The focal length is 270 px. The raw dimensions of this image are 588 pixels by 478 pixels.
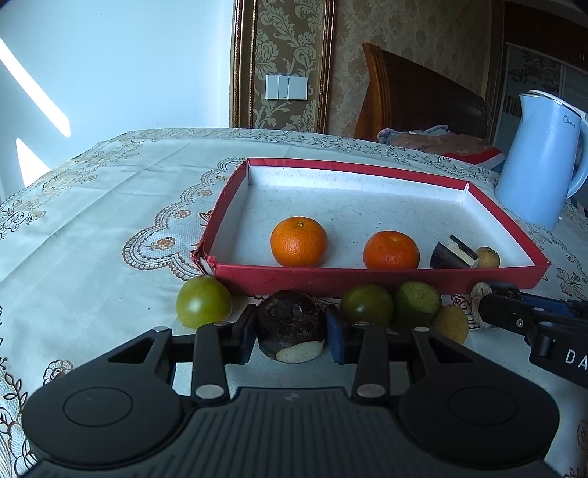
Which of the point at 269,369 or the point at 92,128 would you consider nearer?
the point at 269,369

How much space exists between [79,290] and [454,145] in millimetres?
1530

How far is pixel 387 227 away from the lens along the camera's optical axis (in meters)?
0.28

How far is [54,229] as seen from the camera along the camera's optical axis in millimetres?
232

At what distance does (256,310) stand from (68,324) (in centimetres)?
14.2

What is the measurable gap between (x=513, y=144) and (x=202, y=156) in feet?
1.84

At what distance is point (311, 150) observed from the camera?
47.6 centimetres

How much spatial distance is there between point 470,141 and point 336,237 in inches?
68.29

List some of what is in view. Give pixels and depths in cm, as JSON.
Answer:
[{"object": "red tray", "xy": [368, 279], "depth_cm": 17.4}, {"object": "tabletop", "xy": [92, 221], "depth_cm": 25.1}, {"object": "dark round fruit", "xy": [290, 329], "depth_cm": 12.9}]

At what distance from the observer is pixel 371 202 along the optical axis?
12.37 inches

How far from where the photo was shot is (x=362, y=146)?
0.56 m

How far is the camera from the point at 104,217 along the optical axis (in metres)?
0.26

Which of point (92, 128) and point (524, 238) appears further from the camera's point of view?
point (92, 128)

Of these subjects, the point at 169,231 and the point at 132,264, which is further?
the point at 169,231

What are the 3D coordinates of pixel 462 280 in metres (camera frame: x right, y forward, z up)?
(0.131, 0.180, -0.027)

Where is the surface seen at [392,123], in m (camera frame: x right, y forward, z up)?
(0.474, 1.137, 0.564)

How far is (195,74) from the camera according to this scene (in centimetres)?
71.6

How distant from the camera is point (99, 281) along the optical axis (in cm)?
18.0
